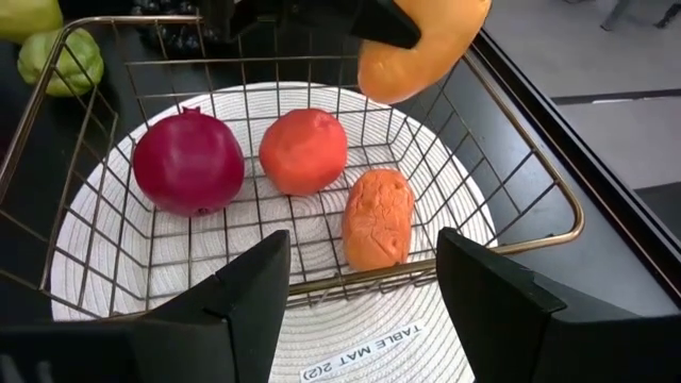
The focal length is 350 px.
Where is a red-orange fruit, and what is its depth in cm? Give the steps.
Position in the image: (303, 151)
Edge pixels: (269, 177), (341, 123)
Apparent span = sqrt((341 - 269)^2 + (177 - 123)^2) = 90 px
Real span ≈ 7.3 cm
Distance = focal length * real span / apparent span = 350 * 7.3 / 90 = 28.4 cm
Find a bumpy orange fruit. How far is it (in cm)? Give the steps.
Position in the image: (377, 217)
Edge pixels: (343, 217), (411, 222)
Apparent span = sqrt((411 - 343)^2 + (222 - 217)^2) = 68 px
Real span ≈ 5.0 cm
Distance = focal length * real span / apparent span = 350 * 5.0 / 68 = 25.7 cm
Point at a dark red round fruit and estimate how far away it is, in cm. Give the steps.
Position in the image: (189, 163)
Edge pixels: (143, 192), (235, 138)
Apparent span = sqrt((235 - 143)^2 + (192 - 138)^2) = 107 px
Real span ≈ 7.6 cm
Distance = focal length * real span / apparent span = 350 * 7.6 / 107 = 24.9 cm
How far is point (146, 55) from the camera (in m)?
0.414
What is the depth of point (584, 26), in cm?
254.5
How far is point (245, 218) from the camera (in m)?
0.297
